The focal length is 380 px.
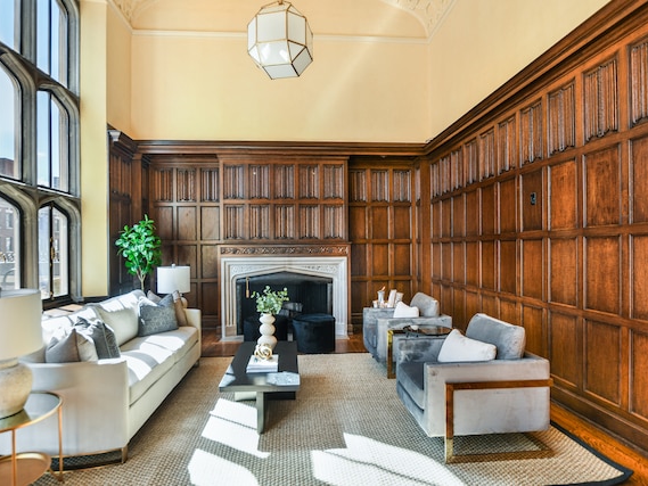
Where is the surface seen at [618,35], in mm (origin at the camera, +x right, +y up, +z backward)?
(2197, 1545, -2843)

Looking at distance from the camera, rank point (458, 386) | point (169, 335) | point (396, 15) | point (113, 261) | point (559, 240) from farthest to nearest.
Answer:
point (396, 15), point (113, 261), point (169, 335), point (559, 240), point (458, 386)

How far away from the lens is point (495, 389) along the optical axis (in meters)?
2.63

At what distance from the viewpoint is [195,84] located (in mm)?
6547

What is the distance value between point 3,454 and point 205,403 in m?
1.47

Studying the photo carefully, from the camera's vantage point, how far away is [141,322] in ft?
14.1

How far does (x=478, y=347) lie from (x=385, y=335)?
165 centimetres

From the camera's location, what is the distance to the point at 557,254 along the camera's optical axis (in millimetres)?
3535

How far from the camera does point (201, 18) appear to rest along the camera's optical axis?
655 cm

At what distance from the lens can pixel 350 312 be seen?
21.5 feet

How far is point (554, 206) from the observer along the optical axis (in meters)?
3.58

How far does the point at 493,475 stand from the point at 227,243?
16.3 ft

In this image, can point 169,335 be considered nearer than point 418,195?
Yes

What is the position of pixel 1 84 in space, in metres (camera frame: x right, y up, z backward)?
(-3.16, 1.55, -3.74)

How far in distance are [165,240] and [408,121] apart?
15.8 feet

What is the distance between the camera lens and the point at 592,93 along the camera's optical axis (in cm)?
313

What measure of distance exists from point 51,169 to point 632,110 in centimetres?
587

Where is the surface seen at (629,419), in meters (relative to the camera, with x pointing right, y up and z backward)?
(2.24, -1.30, -2.80)

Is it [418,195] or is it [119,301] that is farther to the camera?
[418,195]

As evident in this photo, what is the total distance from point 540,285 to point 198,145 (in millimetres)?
5270

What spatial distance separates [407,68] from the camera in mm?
6846

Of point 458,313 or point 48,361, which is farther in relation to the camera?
point 458,313

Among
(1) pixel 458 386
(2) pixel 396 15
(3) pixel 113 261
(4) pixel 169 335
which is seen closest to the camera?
(1) pixel 458 386
